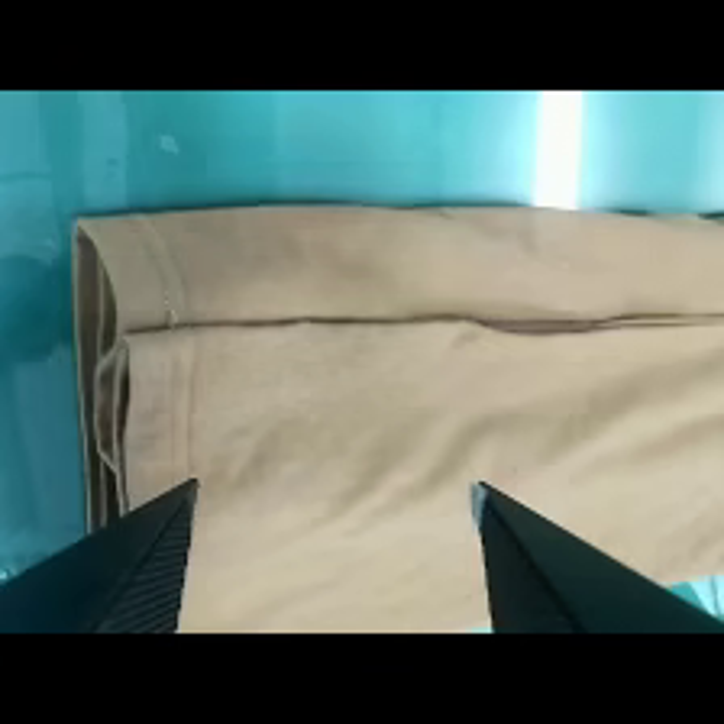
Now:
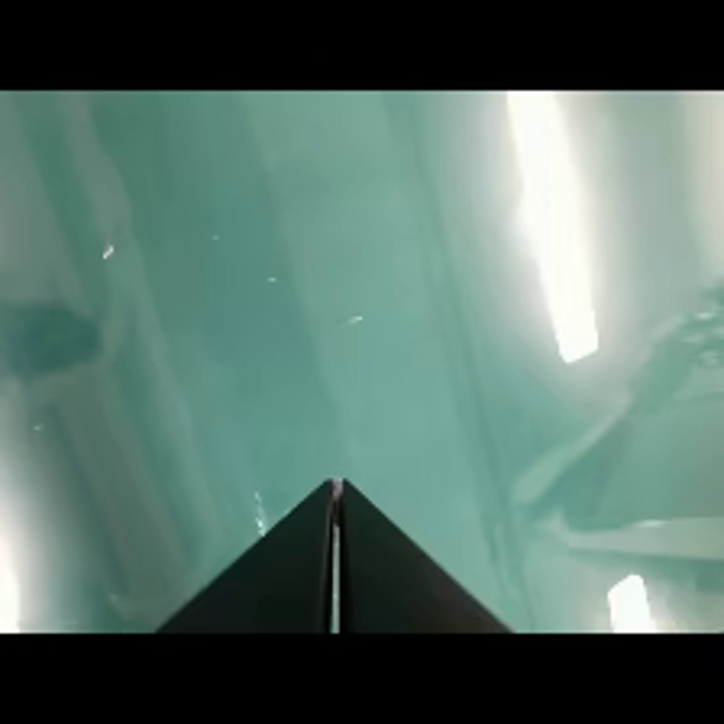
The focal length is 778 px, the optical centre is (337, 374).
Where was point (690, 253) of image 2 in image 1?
out of view
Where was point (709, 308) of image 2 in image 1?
out of view
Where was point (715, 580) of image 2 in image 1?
out of view
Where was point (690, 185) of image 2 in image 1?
out of view
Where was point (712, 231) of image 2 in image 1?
out of view
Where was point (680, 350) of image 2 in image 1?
out of view
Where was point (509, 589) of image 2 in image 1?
out of view
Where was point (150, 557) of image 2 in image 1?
out of view
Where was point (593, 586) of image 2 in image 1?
out of view
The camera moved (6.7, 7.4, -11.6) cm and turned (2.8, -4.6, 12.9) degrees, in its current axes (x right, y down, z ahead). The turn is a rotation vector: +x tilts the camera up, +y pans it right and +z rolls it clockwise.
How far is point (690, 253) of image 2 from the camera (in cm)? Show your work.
Same point in image 1: out of view, so can't triangulate
Depth: about 51.3 cm
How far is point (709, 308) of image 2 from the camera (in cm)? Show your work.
Same point in image 1: out of view, so can't triangulate
Depth: about 52.9 cm
